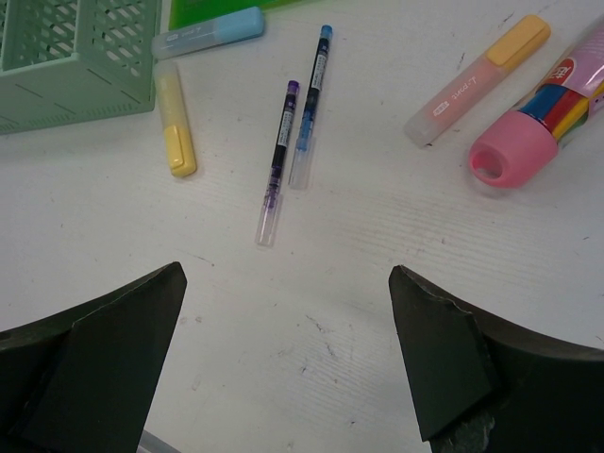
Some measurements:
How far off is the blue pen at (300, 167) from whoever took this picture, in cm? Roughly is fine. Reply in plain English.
From where the picture was taken, the blue pen at (300, 167) is about 30 cm away.
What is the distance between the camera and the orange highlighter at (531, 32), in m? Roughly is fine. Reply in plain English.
The distance from the camera to the orange highlighter at (531, 32) is 0.25 m.
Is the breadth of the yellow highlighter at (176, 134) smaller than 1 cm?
Nope
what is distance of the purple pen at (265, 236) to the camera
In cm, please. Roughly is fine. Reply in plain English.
From the viewpoint of this photo, the purple pen at (265, 236) is 31 cm away.
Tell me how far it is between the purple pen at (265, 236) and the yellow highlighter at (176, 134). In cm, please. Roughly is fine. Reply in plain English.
The 3D distance between the purple pen at (265, 236) and the yellow highlighter at (176, 134) comes to 13 cm.
